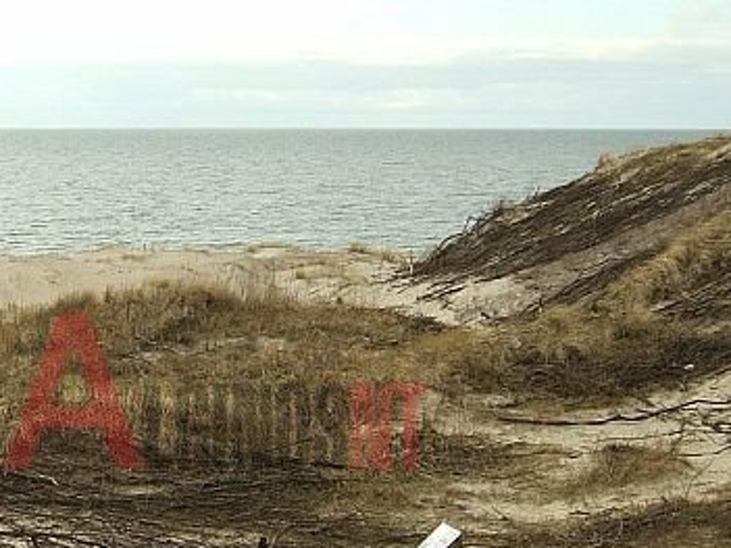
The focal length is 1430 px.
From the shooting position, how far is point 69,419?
545 inches

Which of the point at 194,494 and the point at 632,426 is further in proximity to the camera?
the point at 632,426

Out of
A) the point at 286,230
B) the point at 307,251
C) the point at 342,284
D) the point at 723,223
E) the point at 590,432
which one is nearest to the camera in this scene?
the point at 590,432

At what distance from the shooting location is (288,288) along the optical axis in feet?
94.1

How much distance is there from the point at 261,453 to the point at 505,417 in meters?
3.47

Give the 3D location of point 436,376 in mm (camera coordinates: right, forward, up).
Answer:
(826, 16952, -1208)

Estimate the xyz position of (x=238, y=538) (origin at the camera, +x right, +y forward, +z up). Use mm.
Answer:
(-985, 10997, -2063)

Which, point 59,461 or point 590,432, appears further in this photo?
point 590,432

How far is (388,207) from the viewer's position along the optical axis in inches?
2888

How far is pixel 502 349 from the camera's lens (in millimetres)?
18124

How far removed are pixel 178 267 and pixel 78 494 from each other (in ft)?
69.1

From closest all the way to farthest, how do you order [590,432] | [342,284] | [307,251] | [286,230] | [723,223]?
[590,432], [723,223], [342,284], [307,251], [286,230]

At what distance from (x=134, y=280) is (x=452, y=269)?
6.84 m

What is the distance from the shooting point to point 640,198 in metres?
28.0

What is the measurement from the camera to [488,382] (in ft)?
55.9

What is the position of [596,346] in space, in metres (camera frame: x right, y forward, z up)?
(2.90, 18.44, -0.94)

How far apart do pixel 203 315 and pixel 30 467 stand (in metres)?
7.28

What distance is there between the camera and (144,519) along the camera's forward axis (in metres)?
11.4

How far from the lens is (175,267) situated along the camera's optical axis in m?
32.9

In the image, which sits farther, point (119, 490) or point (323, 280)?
point (323, 280)

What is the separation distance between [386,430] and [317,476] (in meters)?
1.81

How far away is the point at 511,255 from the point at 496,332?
26.6 ft

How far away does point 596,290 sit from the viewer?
74.0ft
